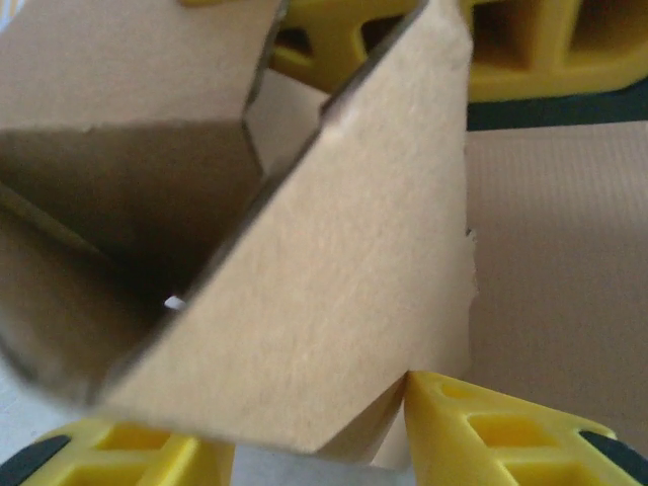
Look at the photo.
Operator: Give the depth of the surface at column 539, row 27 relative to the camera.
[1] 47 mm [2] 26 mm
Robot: 1
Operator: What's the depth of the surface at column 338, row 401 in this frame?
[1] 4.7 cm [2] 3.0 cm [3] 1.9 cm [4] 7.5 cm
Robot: 4
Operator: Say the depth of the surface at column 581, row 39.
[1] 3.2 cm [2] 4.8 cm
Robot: 2
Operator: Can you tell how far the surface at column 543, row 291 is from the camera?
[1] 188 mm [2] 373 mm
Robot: 1
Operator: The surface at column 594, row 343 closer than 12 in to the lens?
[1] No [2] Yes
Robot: 2
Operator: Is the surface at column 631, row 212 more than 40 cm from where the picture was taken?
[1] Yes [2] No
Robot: 2
